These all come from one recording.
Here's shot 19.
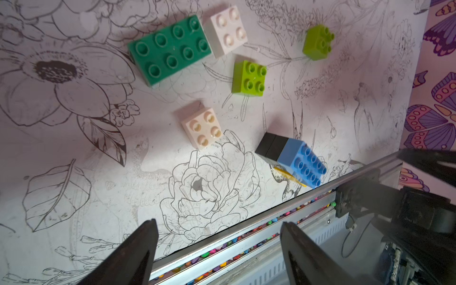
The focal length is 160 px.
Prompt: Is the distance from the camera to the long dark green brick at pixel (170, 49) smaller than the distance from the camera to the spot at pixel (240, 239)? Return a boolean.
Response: true

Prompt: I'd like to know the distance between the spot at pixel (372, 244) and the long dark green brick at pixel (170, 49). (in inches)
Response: roughly 30.9 inches

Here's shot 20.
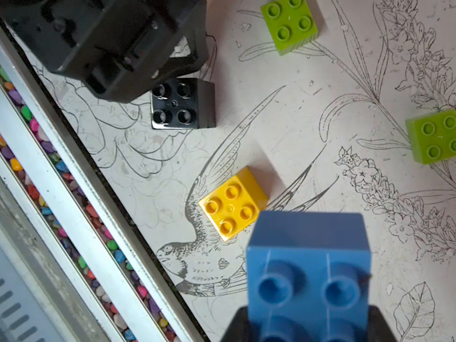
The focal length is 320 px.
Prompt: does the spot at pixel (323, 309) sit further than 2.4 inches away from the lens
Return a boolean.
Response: true

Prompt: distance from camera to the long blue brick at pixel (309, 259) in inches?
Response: roughly 3.0 inches

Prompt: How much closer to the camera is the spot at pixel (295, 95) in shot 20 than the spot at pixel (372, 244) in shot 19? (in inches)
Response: 11.6 inches

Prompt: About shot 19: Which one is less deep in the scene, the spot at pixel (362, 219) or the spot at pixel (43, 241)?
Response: the spot at pixel (43, 241)

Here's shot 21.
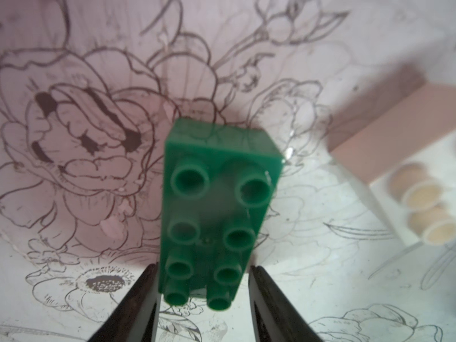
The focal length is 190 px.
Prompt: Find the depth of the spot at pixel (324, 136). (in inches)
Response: roughly 2.7 inches

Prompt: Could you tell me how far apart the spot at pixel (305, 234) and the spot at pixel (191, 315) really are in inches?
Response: roughly 3.4 inches

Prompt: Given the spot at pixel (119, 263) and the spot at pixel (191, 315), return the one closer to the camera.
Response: the spot at pixel (119, 263)

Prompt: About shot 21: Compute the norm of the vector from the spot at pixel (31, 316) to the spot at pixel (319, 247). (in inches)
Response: roughly 7.1 inches

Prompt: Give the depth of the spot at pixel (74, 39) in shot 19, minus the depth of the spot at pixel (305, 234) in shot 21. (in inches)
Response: 1.1 inches

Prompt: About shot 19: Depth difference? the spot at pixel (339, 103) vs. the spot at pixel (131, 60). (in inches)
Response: roughly 6.5 inches

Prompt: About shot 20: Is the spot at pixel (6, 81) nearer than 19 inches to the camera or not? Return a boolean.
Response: true

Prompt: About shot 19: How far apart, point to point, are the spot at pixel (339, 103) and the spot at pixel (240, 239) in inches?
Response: roughly 11.4 inches

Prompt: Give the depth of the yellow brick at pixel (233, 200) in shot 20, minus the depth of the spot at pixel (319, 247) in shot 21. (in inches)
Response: 4.9 inches

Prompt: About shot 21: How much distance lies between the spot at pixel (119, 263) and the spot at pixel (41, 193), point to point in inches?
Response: roughly 1.9 inches

